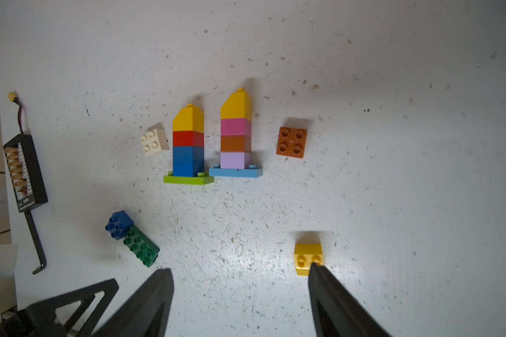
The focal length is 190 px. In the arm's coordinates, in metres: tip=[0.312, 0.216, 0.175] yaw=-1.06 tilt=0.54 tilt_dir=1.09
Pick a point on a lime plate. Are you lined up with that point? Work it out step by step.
Lime plate: pixel (189, 181)
Spot straight below the gripper: (278, 209)
Gap right in the picture ≈ -0.114 m
Gap up in the picture ≈ 0.033 m
Picture right, in the arm's axes = (cos(yaw), sin(yaw)) = (cos(-1.06), sin(-1.06)) = (0.489, -0.872)
Picture up, in the arm's axes = (-sin(yaw), cos(yaw)) = (0.872, 0.489)
Move = gap right × picture right + gap up × picture up = -0.114 × (0.489, -0.872) + 0.033 × (0.872, 0.489) = (-0.027, 0.116) m
Target = tip + move = (0.312, 0.216) + (-0.027, 0.116) = (0.285, 0.332) m
Length of the move = √((-0.027)² + 0.116²) = 0.119 m
Lined up (within 0.02 m)? 0.119 ≥ 0.02, so no
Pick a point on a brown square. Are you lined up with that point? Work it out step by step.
Brown square: pixel (291, 142)
Spot straight below the gripper: (278, 209)
Gap right in the picture ≈ 0.016 m
Gap up in the picture ≈ 0.080 m
Picture right, in the arm's axes = (cos(yaw), sin(yaw)) = (cos(-1.06), sin(-1.06)) = (0.489, -0.872)
Picture up, in the arm's axes = (-sin(yaw), cos(yaw)) = (0.872, 0.489)
Move = gap right × picture right + gap up × picture up = 0.016 × (0.489, -0.872) + 0.080 × (0.872, 0.489) = (0.078, 0.025) m
Target = tip + move = (0.312, 0.216) + (0.078, 0.025) = (0.390, 0.241) m
Length of the move = √(0.078² + 0.025²) = 0.082 m
Lined up (within 0.02 m)? 0.082 ≥ 0.02, so no
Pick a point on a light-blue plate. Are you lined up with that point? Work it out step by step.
Light-blue plate: pixel (236, 173)
Spot straight below the gripper: (278, 209)
Gap right in the picture ≈ -0.047 m
Gap up in the picture ≈ 0.045 m
Picture right, in the arm's axes = (cos(yaw), sin(yaw)) = (cos(-1.06), sin(-1.06)) = (0.489, -0.872)
Picture up, in the arm's axes = (-sin(yaw), cos(yaw)) = (0.872, 0.489)
Move = gap right × picture right + gap up × picture up = -0.047 × (0.489, -0.872) + 0.045 × (0.872, 0.489) = (0.016, 0.063) m
Target = tip + move = (0.312, 0.216) + (0.016, 0.063) = (0.328, 0.279) m
Length of the move = √(0.016² + 0.063²) = 0.065 m
Lined up (within 0.02 m)? 0.065 ≥ 0.02, so no
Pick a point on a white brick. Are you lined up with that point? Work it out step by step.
White brick: pixel (154, 142)
Spot straight below the gripper: (278, 209)
Gap right in the picture ≈ -0.180 m
Gap up in the picture ≈ 0.085 m
Picture right, in the arm's axes = (cos(yaw), sin(yaw)) = (cos(-1.06), sin(-1.06)) = (0.489, -0.872)
Picture up, in the arm's axes = (-sin(yaw), cos(yaw)) = (0.872, 0.489)
Move = gap right × picture right + gap up × picture up = -0.180 × (0.489, -0.872) + 0.085 × (0.872, 0.489) = (-0.014, 0.199) m
Target = tip + move = (0.312, 0.216) + (-0.014, 0.199) = (0.298, 0.415) m
Length of the move = √((-0.014)² + 0.199²) = 0.199 m
Lined up (within 0.02 m)? 0.199 ≥ 0.02, so no
